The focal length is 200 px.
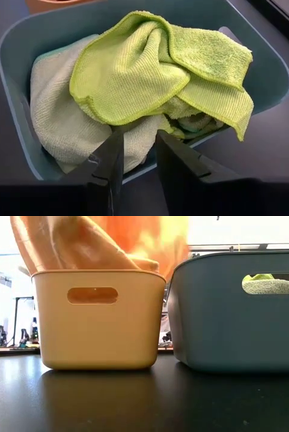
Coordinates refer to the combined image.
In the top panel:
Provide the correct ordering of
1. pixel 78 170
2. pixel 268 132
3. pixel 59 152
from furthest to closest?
pixel 268 132 → pixel 59 152 → pixel 78 170

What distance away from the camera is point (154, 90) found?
17.1 cm

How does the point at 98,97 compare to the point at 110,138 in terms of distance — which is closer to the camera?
the point at 110,138

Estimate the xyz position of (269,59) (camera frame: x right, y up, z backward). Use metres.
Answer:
(0.143, 0.056, -0.239)

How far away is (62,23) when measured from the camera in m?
0.204

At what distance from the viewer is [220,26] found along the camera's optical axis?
275mm

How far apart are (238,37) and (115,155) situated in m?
0.252

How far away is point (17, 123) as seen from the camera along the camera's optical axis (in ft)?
0.434

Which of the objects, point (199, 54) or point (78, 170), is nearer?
point (78, 170)

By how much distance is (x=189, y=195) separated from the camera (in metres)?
0.068

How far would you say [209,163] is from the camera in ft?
0.234

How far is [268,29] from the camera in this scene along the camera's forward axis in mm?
468

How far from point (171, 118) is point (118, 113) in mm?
72

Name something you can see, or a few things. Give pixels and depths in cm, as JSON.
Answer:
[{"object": "lime green towel", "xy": [143, 71], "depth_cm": 16.2}]

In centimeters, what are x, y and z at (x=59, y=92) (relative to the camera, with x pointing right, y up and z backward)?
(-8.0, 1.5, -17.8)

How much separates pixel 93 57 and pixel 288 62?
0.424m

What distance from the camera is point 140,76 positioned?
0.163m

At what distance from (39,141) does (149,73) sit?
4.40 inches
